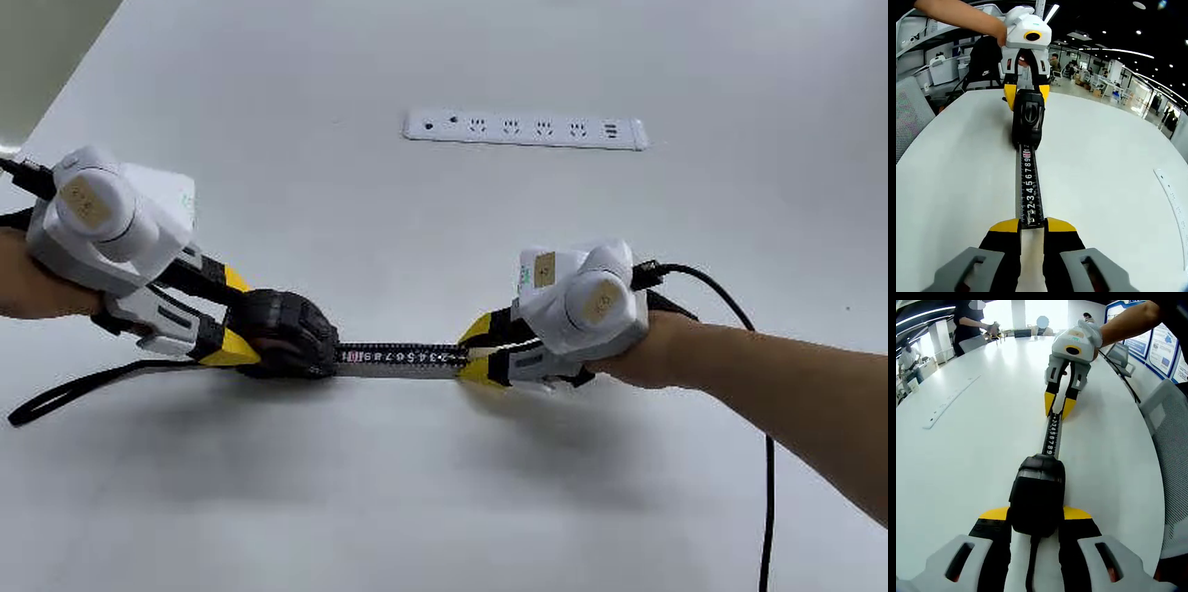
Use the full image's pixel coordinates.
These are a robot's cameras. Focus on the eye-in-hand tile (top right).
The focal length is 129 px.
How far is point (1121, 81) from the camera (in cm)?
383.9
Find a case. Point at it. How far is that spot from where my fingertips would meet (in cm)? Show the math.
Where the fingertips would meet: at (1036, 214), depth ≈ 12.5 cm
Case: at (1029, 119), depth ≈ 18.1 cm
Forward = object depth - fingertip depth = 18.1 - 12.5 = 5.6 cm
Right of the fingertips ≈ -1.0 cm
Down from the fingertips ≈ -11.5 cm
Total distance = √(forward² + right² + down²) = √(5.6² + (-1.0)² + (-11.5)²) = 12.8 cm
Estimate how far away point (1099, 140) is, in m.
0.267
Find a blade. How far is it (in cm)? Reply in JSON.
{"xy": [1029, 192], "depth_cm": 14.0}
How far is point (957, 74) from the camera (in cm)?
95.3
